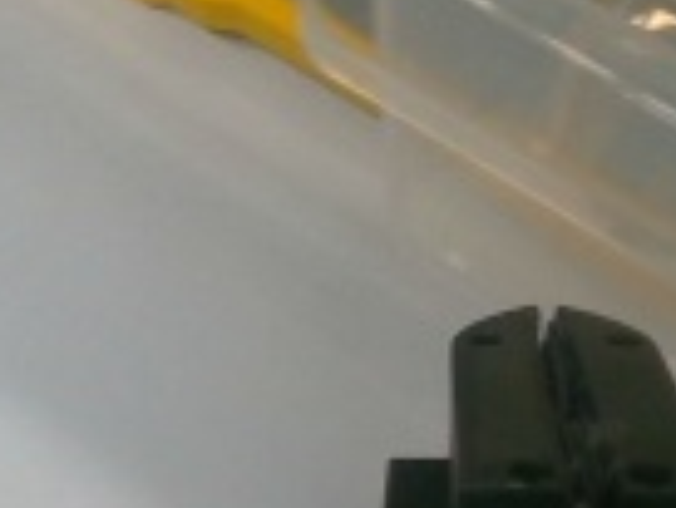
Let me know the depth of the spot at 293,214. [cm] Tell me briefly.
Around 31 centimetres.
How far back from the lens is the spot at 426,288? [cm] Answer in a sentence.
I'd say 30 centimetres.
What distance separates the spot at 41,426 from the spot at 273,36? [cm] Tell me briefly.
12 centimetres
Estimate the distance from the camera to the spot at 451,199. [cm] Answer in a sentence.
The camera is 31 centimetres from the spot at 451,199.
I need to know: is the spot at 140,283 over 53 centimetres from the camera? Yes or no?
No
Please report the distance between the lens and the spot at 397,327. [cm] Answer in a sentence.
I'd say 29 centimetres.
